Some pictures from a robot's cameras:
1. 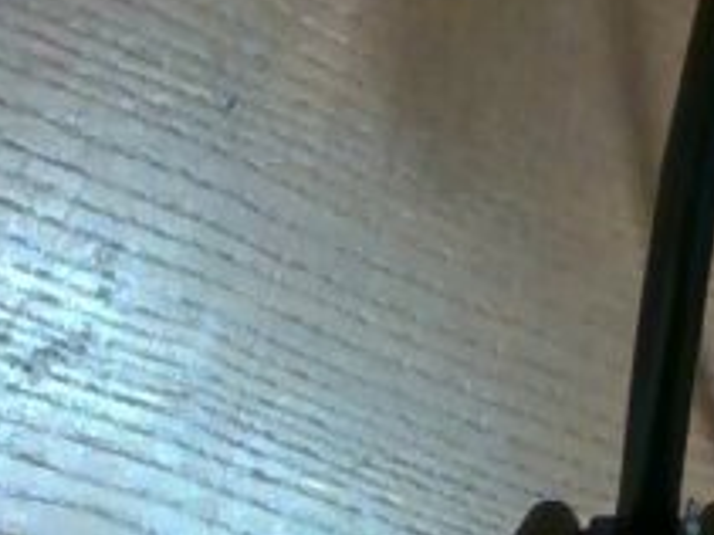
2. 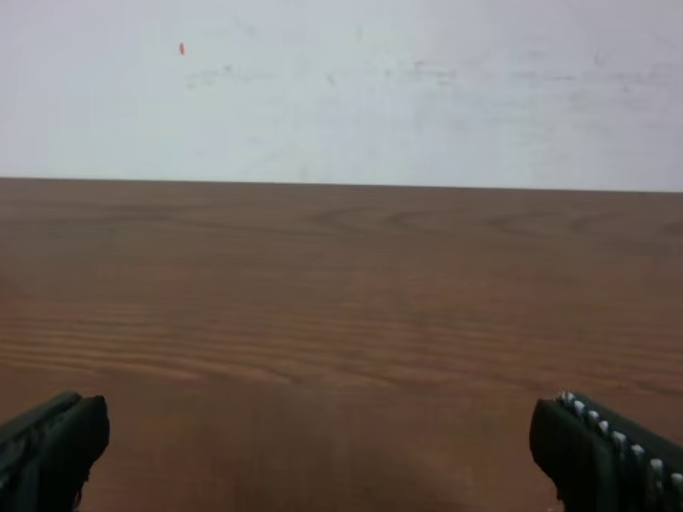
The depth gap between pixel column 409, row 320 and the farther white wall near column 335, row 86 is 17.1 cm.
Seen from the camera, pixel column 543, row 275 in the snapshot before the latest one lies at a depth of 19.0 cm.
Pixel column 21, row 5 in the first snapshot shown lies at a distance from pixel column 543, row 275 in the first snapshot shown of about 9.1 cm.
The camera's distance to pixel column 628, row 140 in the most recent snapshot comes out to 57.8 cm.
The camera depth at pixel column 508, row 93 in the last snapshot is 55.1 cm.
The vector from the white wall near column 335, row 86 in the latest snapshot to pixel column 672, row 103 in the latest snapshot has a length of 39.9 cm.
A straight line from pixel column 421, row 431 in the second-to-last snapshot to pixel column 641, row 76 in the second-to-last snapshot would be 7.3 cm long.
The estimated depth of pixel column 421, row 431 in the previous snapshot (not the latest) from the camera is 19.8 cm.
